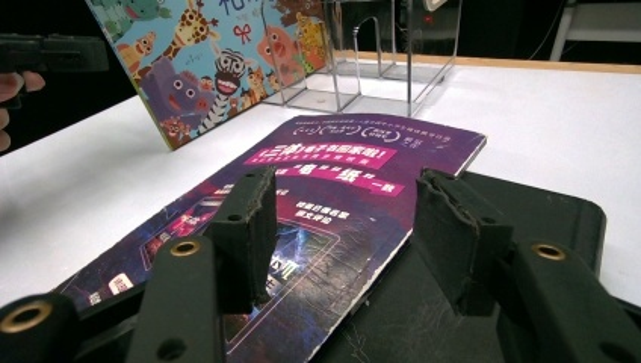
Q: Of the spot at <165, 67> and the spot at <263, 117>, which has the smaller depth?
A: The spot at <165, 67>.
Q: does the spot at <499, 86> exceed 0.6 meters in distance from the camera
Return a boolean.
A: False
Q: Hey, which is nearer the camera, the spot at <422, 15> or the spot at <250, 201>?
A: The spot at <250, 201>.
Q: is the camera less than 3.3 meters away from the spot at <591, 40>
Return a boolean.
A: True
Q: Could you tell me how far apart the spot at <422, 15> and the spot at <165, 67> really are? A rough figure will do.
A: About 0.25 meters.
